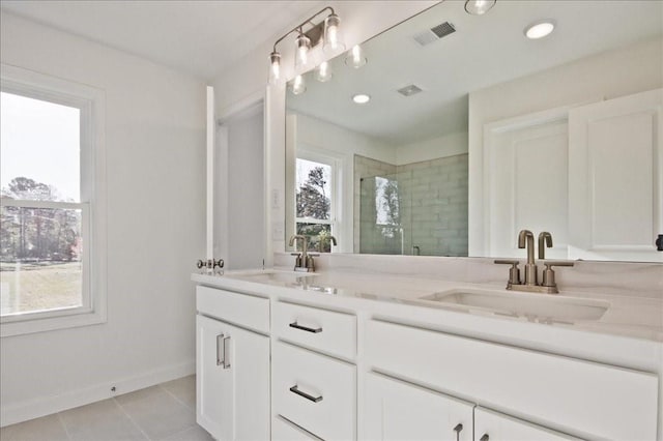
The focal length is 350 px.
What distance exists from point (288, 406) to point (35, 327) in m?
1.91

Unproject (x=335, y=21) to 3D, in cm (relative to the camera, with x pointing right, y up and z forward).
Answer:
(2, 108, 191)

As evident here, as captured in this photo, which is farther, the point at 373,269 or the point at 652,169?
the point at 373,269

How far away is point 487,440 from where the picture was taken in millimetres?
804

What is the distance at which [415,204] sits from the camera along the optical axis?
1653 millimetres

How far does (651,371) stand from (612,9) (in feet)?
3.85

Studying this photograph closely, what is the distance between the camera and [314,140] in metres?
2.16

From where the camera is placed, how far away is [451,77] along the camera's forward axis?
157 centimetres

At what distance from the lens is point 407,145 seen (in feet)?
5.58

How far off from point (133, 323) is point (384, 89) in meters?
2.39

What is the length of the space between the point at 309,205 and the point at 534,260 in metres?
1.30

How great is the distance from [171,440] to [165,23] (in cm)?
247

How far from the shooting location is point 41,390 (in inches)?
85.9

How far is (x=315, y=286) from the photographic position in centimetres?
132

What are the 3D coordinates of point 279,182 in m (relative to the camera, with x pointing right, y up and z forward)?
(-0.35, 0.26, 2.38)

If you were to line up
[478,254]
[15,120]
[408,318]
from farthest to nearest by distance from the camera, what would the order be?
[15,120] > [478,254] > [408,318]

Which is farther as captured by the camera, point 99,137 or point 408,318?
point 99,137

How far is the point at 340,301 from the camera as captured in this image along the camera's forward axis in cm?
111

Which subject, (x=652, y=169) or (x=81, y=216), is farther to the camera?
(x=81, y=216)

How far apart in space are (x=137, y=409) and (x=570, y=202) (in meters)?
2.62

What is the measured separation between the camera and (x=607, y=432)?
656mm

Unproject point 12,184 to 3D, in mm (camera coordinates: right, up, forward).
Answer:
(-1996, 224, 2201)

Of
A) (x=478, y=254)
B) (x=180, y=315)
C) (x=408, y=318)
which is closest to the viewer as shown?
(x=408, y=318)
